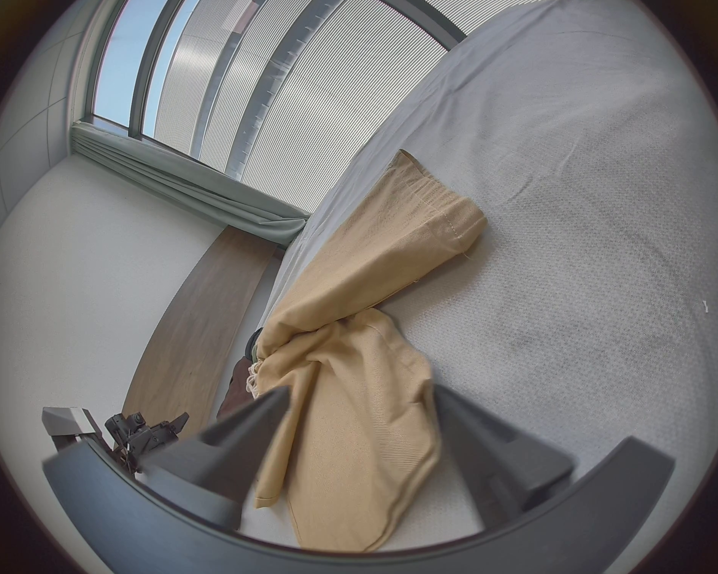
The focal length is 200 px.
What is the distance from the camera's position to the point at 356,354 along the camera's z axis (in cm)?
15.8

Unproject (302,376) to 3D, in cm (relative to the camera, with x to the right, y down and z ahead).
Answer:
(-6.2, 9.8, 20.2)

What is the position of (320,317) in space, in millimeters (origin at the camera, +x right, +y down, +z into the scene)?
(-37, 29, 184)

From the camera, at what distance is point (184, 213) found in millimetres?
1040

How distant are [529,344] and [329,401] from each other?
166 mm

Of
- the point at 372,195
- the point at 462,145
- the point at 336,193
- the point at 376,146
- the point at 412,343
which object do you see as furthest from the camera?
the point at 336,193

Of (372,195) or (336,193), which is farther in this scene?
(336,193)

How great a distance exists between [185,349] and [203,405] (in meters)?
0.274

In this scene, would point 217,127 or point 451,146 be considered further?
point 217,127

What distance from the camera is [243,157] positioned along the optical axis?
0.969m

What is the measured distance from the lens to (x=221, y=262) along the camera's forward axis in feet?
3.429

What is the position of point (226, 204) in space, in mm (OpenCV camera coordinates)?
(-824, -510, 1026)

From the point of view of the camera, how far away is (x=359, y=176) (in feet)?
1.671

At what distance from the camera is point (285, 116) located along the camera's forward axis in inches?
32.08

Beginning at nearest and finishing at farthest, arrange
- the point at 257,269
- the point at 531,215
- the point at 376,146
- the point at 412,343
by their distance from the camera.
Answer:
the point at 531,215, the point at 412,343, the point at 376,146, the point at 257,269

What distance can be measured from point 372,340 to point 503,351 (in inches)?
3.20

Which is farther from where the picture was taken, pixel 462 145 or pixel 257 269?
pixel 257 269

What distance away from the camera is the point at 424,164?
0.706 feet

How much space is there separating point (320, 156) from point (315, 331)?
1121 mm

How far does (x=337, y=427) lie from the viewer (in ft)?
0.477

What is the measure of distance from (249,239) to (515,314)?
1.464 m

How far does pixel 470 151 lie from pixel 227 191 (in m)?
1.324

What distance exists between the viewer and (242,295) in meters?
1.034
